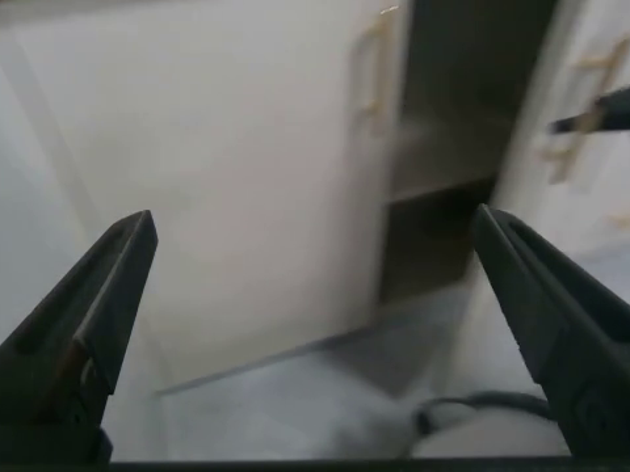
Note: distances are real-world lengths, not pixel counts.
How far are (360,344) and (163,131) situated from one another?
64.7 centimetres

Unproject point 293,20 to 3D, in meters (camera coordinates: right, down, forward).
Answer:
(-0.022, -0.212, 0.420)

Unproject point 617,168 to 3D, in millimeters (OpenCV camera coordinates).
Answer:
(539, -121, 800)

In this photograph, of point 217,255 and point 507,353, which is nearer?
point 217,255

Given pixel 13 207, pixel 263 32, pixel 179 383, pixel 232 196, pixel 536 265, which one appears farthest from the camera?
pixel 179 383

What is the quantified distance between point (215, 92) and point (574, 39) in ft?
1.090

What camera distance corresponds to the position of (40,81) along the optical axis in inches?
14.24

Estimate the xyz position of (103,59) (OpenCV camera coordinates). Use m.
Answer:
(-0.192, -0.160, 0.372)

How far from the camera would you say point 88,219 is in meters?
0.464

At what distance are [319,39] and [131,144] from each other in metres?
0.223

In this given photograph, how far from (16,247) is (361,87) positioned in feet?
1.261

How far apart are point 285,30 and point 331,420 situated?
2.237ft

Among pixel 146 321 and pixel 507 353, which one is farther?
pixel 507 353

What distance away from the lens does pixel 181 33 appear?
1.265 ft

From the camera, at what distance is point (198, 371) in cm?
74.8

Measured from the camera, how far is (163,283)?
57.3cm

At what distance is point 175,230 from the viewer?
523 mm

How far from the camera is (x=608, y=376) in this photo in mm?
77

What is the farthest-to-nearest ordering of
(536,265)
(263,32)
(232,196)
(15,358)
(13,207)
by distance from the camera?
(232,196) > (263,32) > (13,207) > (536,265) > (15,358)

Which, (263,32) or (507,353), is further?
(507,353)

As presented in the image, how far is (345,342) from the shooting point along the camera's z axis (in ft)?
3.030

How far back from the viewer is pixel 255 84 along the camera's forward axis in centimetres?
44.6

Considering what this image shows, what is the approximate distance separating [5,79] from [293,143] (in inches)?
11.49
